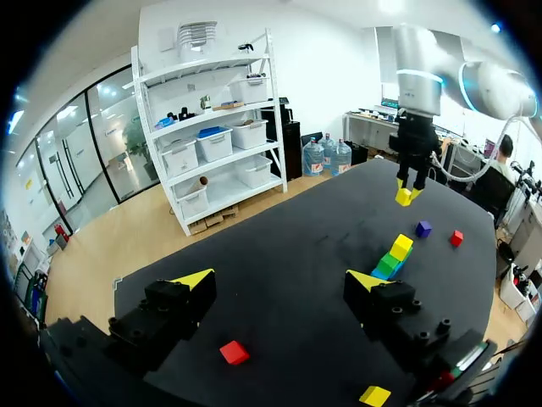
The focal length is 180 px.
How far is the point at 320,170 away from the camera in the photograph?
210.0cm

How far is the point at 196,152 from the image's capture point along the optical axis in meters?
1.321

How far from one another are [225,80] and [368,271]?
1.916 m

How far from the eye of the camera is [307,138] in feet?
7.420

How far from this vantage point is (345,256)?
0.350 m

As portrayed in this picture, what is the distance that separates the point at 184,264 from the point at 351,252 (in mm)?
381

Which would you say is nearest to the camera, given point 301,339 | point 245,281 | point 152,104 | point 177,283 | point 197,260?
point 177,283

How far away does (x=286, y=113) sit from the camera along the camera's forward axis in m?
1.730

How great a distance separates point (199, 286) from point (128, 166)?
3253 mm

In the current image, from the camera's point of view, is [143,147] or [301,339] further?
[143,147]

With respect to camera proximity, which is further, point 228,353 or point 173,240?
point 173,240

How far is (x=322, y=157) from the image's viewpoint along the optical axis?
6.595 ft

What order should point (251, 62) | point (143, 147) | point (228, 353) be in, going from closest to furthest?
point (228, 353), point (251, 62), point (143, 147)

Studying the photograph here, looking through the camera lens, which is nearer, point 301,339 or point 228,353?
point 228,353

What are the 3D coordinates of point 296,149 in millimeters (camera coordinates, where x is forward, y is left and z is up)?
(1936, -199, 650)

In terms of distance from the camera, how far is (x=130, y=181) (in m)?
2.220

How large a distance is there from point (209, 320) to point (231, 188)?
1570 millimetres

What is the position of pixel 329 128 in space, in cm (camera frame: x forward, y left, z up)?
(250.3, -78.7, 122.4)

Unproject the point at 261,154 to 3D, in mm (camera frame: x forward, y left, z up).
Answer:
(1803, 187, 549)

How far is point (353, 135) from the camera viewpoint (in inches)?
110.09

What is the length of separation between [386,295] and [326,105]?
9.132ft

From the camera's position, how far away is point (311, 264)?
0.345 meters

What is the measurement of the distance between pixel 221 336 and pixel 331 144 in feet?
6.925
